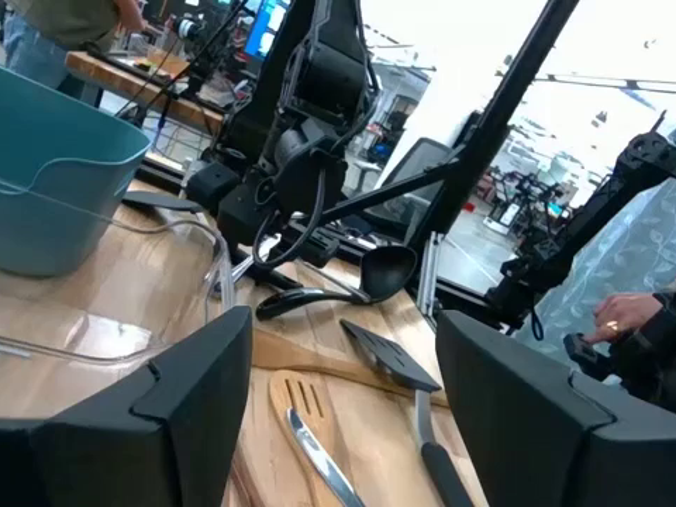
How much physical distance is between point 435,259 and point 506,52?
395.0 centimetres

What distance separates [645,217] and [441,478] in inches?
98.18

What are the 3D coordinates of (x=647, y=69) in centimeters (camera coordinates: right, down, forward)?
(254.9, -152.2, 394.4)

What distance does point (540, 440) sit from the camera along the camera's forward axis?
0.229 ft

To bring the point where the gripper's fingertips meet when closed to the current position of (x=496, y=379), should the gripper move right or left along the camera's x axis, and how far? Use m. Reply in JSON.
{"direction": "right", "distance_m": 0.025}

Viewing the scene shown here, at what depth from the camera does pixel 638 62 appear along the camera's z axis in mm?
4006

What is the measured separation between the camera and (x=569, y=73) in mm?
4425

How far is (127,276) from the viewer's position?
412 millimetres

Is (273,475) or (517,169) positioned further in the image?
(517,169)

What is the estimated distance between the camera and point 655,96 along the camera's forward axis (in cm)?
395.0

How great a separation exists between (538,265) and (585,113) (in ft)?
13.408

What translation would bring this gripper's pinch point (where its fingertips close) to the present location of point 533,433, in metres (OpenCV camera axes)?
(0.028, 0.008, -0.038)

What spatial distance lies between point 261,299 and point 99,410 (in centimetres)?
46.1

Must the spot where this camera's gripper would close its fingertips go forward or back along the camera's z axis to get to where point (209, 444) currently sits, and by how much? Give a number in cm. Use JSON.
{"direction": "back", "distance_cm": 3.6}

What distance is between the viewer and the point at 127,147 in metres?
0.475

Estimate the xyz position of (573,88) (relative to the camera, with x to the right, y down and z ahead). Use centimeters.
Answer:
(218.9, -154.4, 440.1)

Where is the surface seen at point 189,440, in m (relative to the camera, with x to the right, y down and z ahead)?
(-0.022, 0.027, 0.064)

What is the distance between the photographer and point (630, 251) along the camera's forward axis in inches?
94.14

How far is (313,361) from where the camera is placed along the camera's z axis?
438 millimetres

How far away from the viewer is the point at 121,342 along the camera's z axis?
0.332 meters

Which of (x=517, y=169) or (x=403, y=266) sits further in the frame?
(x=517, y=169)

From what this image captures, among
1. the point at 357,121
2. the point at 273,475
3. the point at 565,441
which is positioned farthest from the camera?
the point at 357,121

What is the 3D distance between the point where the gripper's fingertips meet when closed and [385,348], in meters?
0.439

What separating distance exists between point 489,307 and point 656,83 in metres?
3.945

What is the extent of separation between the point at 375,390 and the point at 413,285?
1.421 feet

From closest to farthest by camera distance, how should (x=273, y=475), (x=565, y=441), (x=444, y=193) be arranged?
(x=565, y=441), (x=273, y=475), (x=444, y=193)

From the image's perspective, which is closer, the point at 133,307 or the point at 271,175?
the point at 133,307
